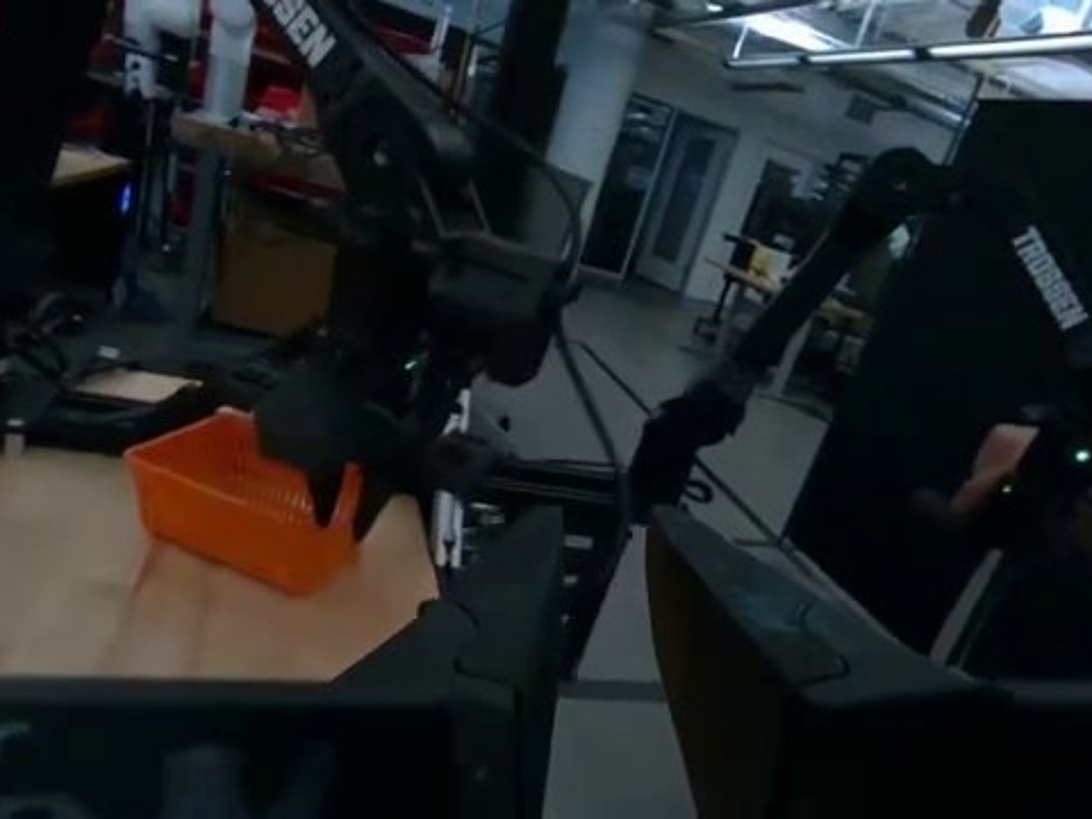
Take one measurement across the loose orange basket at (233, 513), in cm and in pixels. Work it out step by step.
Physical size ≈ 16.9 cm
Edge pixels: (134, 448), (359, 542)
Size in pixels = √((359 − 134)² + (542 − 448)²) = 244 px
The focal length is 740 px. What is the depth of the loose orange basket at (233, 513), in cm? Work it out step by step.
Distance from the camera = focal length × physical size ÷ size in pixels = 740 × 16.9 ÷ 244 = 51.3 cm
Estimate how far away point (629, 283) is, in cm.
560.6
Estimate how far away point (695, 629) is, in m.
0.083
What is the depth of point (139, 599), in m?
0.460
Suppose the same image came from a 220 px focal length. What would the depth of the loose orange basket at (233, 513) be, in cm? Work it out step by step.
Distance from the camera = focal length × physical size ÷ size in pixels = 220 × 16.9 ÷ 244 = 15.2 cm
